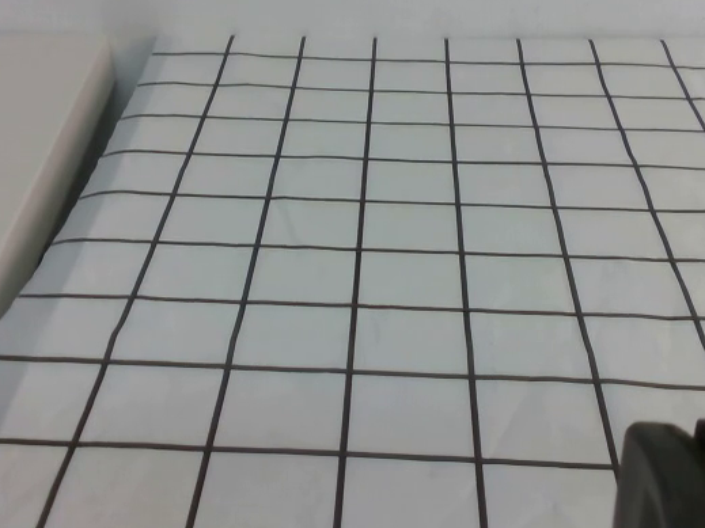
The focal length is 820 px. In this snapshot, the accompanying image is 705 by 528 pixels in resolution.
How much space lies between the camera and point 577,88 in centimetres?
51.5

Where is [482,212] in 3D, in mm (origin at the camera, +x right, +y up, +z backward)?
(67, 27, -421)

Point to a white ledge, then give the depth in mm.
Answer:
(15, 183), 435 mm

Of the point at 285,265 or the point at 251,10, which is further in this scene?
the point at 251,10

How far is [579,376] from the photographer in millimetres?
336

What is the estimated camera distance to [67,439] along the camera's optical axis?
314mm

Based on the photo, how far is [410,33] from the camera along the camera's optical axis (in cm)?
56.6

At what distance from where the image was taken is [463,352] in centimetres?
34.7

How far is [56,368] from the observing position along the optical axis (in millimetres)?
341

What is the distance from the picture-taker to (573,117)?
49.1 cm

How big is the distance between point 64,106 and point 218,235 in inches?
6.32

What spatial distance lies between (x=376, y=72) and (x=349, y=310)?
0.722 feet

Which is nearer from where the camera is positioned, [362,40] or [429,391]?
[429,391]

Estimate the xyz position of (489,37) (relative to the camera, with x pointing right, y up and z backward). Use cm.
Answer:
(9.4, 15.6, -56.7)

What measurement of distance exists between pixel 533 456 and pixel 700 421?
7.0cm

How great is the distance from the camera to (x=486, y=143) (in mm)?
470

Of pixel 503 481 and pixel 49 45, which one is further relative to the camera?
pixel 49 45

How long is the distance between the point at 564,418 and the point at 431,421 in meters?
0.052
